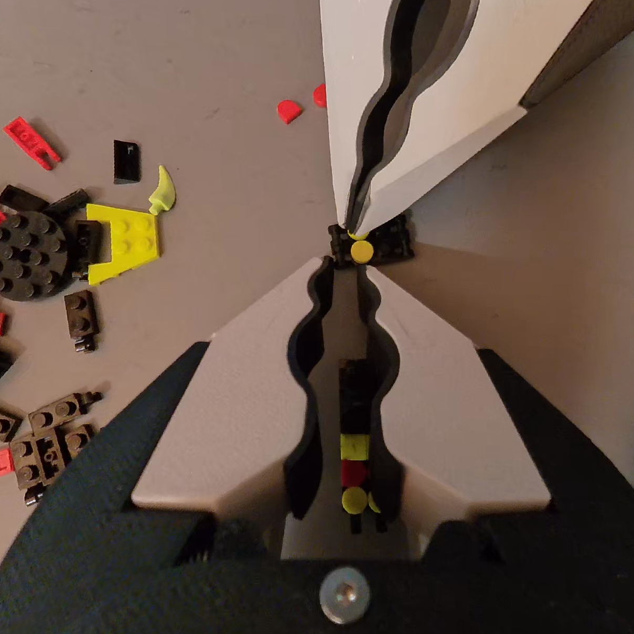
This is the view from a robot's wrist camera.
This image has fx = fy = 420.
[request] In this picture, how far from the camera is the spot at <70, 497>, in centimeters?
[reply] 6.9 cm
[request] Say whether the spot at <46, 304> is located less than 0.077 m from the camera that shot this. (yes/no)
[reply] no
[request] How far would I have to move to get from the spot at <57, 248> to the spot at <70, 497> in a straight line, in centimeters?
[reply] 11.1 cm
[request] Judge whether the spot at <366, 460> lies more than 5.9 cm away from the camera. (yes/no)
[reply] yes
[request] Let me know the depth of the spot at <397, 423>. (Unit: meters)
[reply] 0.076 m
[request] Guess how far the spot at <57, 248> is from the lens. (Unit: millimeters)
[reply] 153 mm
